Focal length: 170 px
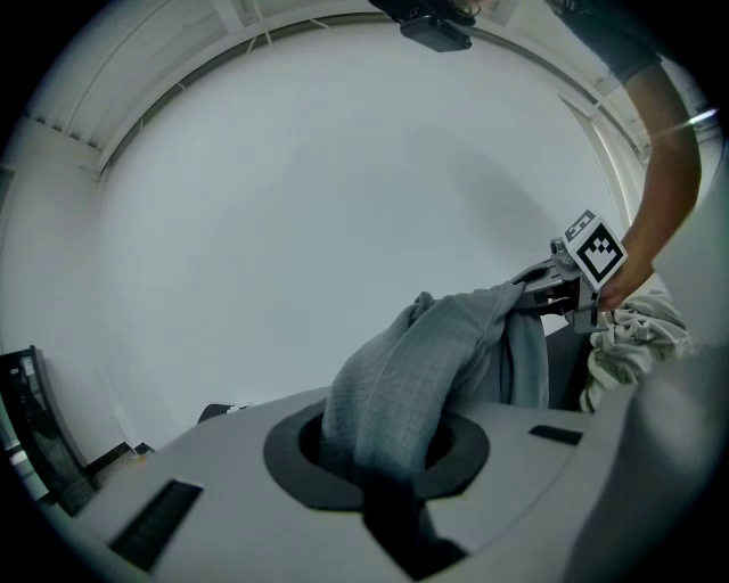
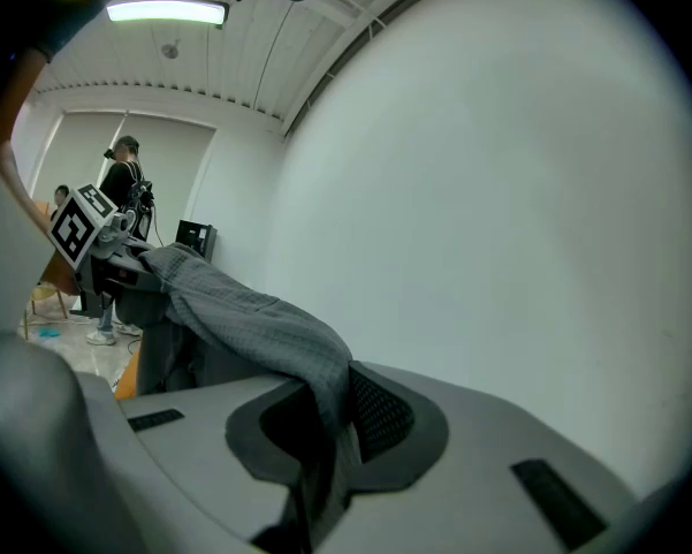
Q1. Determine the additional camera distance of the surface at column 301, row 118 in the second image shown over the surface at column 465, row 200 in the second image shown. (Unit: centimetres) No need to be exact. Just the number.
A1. 157

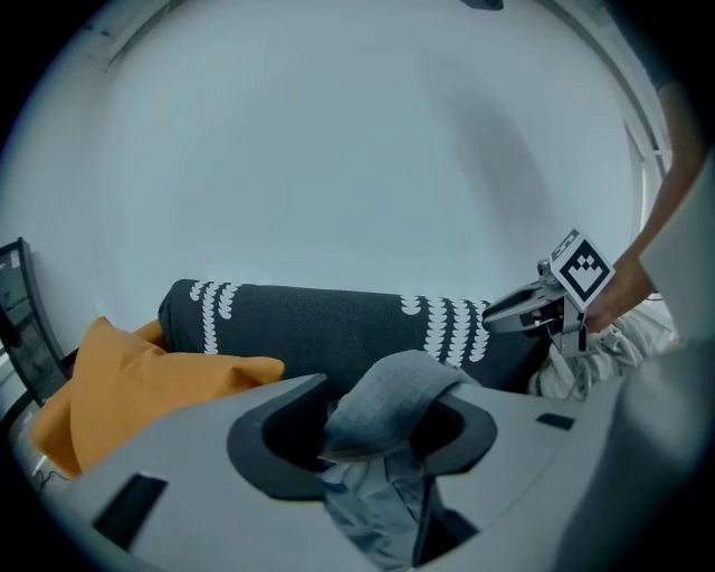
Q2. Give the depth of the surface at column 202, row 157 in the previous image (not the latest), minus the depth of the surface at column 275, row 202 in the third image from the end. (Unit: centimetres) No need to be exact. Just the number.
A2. 120

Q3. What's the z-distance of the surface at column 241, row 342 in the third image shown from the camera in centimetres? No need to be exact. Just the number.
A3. 36

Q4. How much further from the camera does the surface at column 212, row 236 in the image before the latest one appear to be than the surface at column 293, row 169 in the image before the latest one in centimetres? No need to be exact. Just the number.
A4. 36

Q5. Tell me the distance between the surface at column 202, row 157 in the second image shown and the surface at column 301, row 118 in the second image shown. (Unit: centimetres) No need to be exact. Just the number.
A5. 145

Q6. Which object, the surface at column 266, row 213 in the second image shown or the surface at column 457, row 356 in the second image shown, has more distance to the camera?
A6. surface at column 266, row 213 in the second image shown

